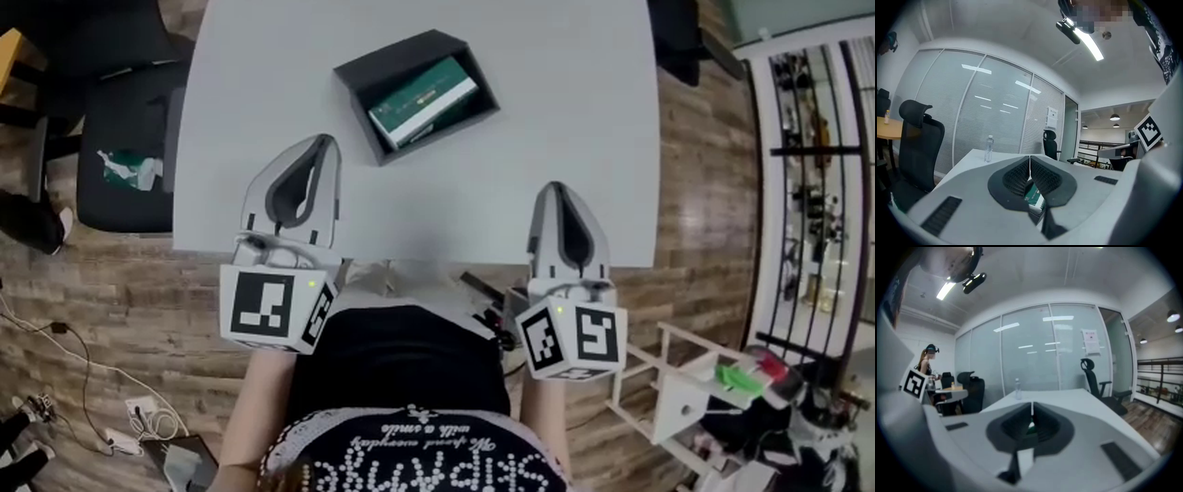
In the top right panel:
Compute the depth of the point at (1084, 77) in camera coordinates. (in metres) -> 2.34 m or so.
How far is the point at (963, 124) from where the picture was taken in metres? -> Around 0.85 m.
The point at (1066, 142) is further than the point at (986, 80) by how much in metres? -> Estimated 1.25 m.
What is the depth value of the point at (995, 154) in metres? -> Roughly 0.75 m from the viewpoint.
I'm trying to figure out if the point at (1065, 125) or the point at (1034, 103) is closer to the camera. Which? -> It's the point at (1034, 103).
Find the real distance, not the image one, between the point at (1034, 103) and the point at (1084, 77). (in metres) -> About 2.87 m apart.
